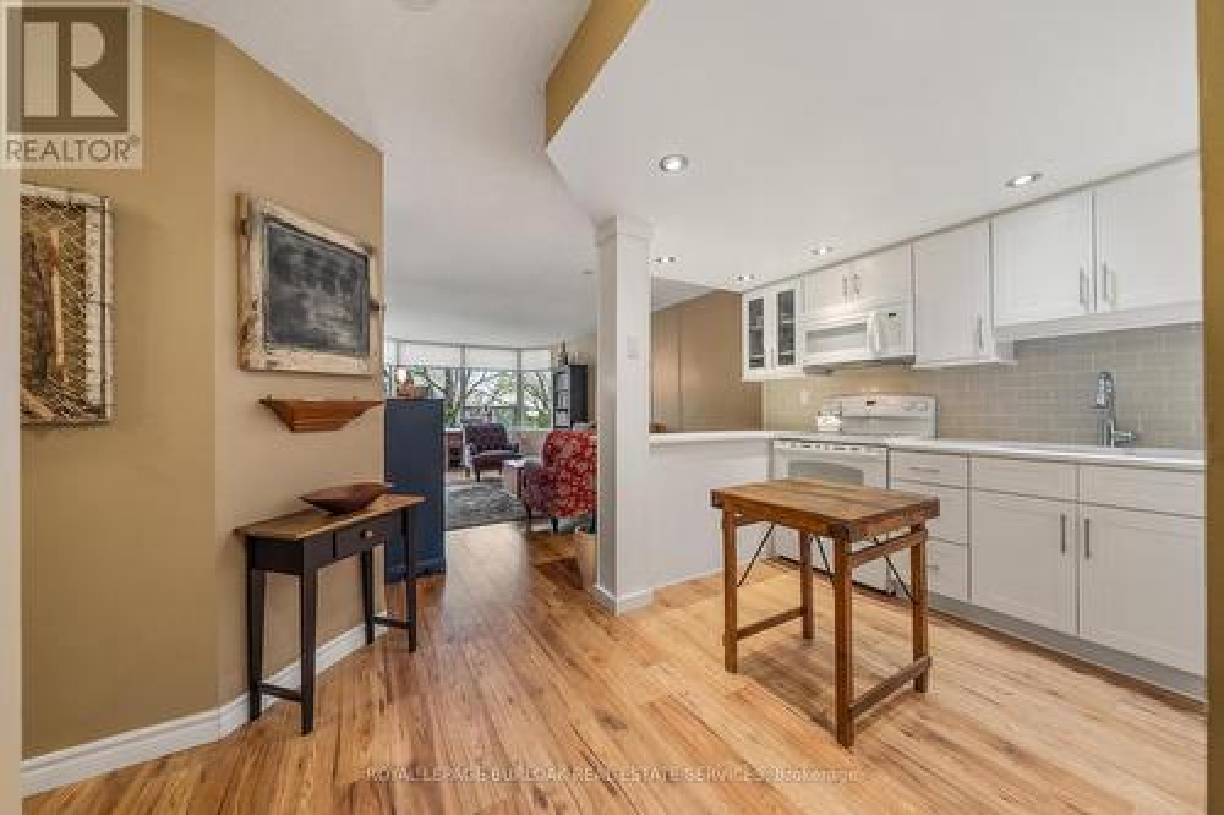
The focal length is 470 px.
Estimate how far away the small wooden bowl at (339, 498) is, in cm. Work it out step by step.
Edges: (304, 502), (389, 488)
Actual span ≈ 34.0 cm
Apparent span = √((389 − 304)² + (502 − 488)²) = 86 px
Depth = focal length × actual span / apparent span = 470 × 34.0 / 86 = 185.8 cm
